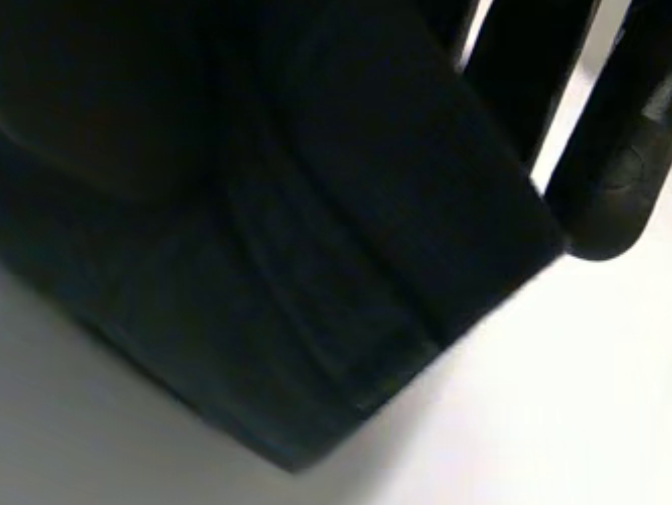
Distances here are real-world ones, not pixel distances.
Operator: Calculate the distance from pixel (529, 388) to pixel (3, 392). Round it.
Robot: 7 inches
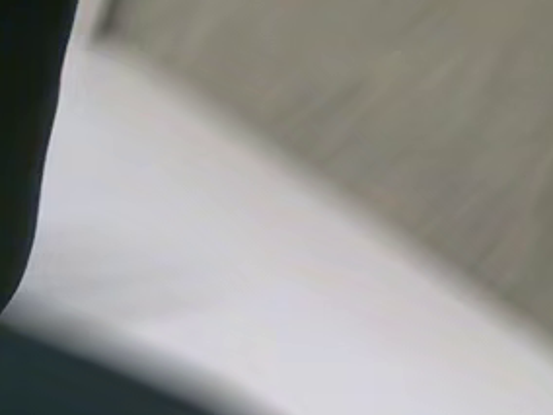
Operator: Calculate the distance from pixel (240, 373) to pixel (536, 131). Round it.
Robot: 14 inches
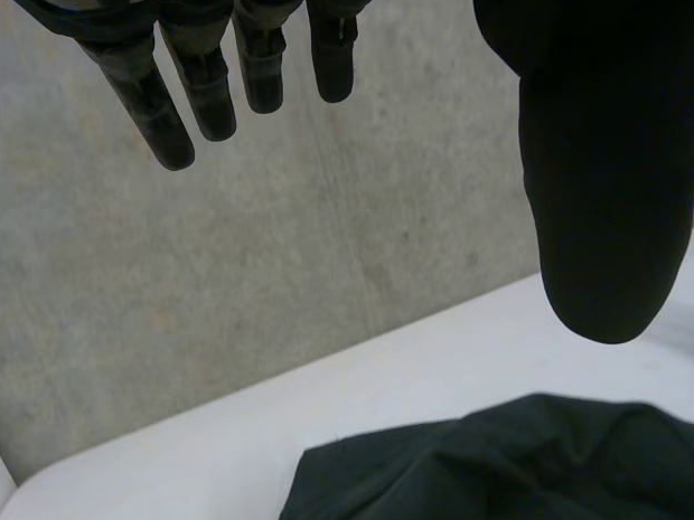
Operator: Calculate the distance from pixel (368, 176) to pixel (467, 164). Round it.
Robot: 7 inches
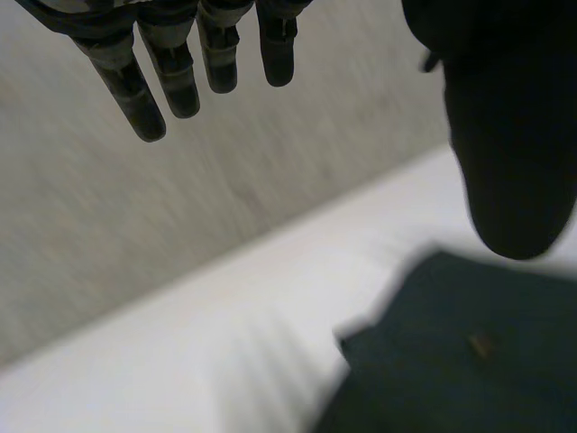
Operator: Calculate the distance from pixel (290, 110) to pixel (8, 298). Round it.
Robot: 24 inches
